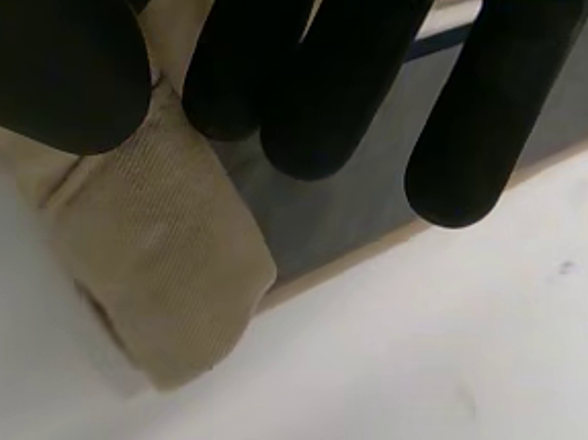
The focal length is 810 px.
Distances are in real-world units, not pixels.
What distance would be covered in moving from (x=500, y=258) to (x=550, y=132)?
4.6cm

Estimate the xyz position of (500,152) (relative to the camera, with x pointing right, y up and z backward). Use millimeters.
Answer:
(31, 10, -125)

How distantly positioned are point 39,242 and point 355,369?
0.084m

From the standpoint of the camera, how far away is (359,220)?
21.0 cm

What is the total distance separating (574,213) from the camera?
252 mm

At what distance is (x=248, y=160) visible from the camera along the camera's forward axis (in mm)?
193

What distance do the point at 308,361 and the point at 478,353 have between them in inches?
2.15

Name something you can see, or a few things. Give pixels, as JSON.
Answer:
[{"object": "tan cloth", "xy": [173, 248]}]

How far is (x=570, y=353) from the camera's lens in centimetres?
24.4

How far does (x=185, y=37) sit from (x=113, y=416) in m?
0.085

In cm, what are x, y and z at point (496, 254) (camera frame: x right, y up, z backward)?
(5.6, -1.0, -23.3)

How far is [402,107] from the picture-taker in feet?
0.725

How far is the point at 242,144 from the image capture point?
7.58 inches

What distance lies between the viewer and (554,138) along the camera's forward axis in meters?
0.252

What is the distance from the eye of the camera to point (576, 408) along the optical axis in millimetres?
243
